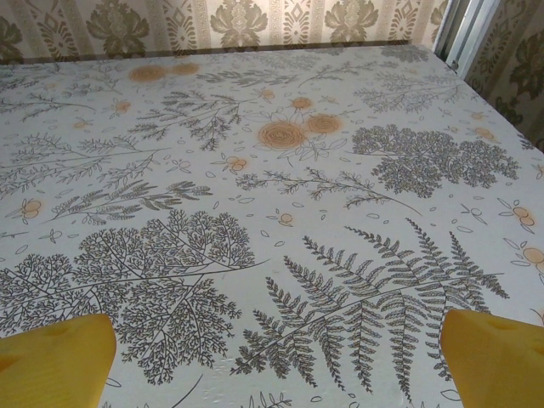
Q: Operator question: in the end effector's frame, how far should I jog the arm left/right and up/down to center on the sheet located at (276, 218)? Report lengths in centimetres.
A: right by 0.1 cm; down by 3.2 cm
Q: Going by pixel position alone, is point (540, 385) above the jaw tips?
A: no
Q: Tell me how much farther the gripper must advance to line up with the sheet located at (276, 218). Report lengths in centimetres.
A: 12.9 cm
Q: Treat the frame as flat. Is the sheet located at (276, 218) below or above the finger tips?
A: above
